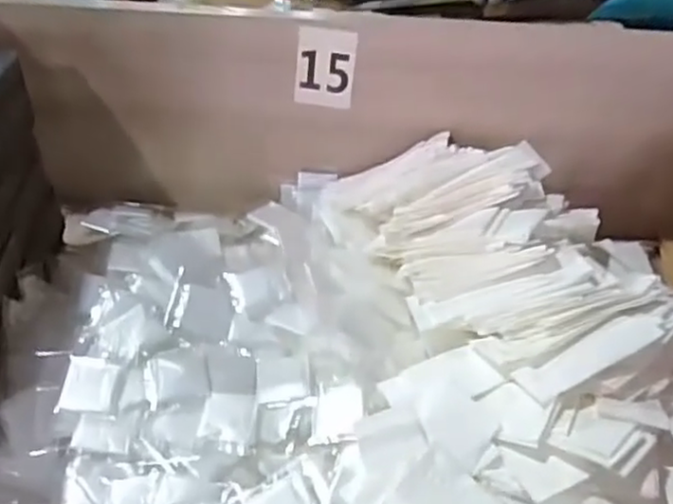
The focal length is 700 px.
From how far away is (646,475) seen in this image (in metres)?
0.410

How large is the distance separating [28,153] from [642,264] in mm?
531

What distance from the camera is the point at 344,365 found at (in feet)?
1.678

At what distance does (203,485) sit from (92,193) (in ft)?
1.270

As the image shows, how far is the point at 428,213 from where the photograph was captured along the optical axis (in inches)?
22.04

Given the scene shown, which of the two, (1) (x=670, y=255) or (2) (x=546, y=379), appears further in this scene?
(1) (x=670, y=255)

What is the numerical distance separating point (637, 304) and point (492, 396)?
12.8 cm

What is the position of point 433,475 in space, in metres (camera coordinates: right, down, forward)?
(0.060, 0.137, 0.430)

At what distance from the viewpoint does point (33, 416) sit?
18.41 inches

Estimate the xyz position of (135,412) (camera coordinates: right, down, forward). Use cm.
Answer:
(-13.8, 11.0, 47.8)

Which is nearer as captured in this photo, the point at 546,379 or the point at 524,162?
the point at 546,379

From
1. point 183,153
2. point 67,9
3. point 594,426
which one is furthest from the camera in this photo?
point 183,153

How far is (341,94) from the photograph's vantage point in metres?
0.617

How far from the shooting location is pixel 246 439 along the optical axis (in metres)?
0.473

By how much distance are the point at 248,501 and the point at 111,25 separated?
0.419m

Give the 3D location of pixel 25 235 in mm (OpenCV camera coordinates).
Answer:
(-250, -13, 563)

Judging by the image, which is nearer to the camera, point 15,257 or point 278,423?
point 278,423

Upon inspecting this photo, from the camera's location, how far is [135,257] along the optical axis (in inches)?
22.45

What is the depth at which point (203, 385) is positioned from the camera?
0.500 meters

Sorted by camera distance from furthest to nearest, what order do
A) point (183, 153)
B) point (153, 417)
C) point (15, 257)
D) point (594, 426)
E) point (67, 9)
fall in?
point (183, 153), point (67, 9), point (15, 257), point (153, 417), point (594, 426)

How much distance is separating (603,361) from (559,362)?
27mm

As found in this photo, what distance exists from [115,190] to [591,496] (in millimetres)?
533

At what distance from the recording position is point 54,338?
51.2 cm
